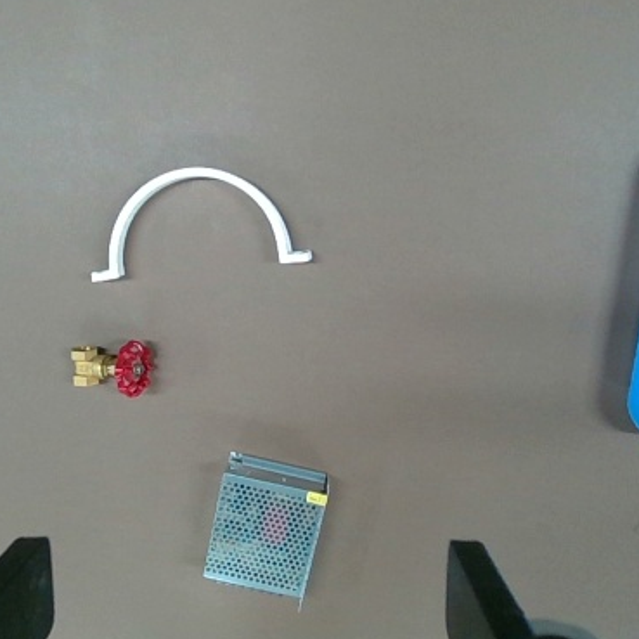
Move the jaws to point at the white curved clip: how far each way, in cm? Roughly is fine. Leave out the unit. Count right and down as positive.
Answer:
(1, -8)
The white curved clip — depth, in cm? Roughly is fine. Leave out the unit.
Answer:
59
